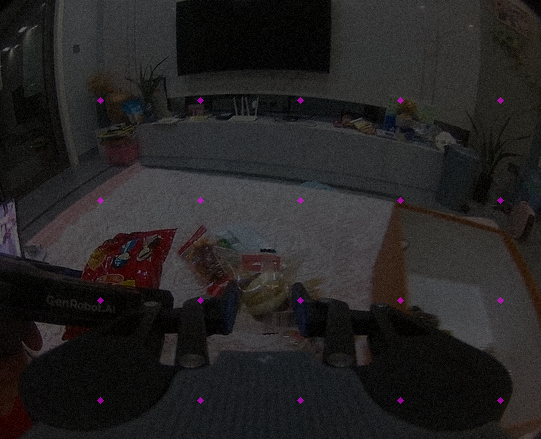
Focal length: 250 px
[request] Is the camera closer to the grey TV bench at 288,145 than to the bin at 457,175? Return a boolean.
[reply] false
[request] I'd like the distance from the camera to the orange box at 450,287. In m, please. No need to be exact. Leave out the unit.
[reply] 0.3
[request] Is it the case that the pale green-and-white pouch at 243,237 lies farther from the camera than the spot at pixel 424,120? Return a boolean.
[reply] false
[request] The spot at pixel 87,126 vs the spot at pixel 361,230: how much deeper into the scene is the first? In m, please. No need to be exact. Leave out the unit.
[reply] 1.5
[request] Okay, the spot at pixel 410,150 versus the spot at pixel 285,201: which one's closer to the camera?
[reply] spot at pixel 285,201
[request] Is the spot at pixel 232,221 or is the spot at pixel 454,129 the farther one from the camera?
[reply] spot at pixel 454,129
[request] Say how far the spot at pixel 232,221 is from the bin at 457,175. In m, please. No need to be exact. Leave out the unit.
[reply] 1.5
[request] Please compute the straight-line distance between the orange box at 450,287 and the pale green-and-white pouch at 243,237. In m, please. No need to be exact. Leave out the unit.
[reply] 0.4
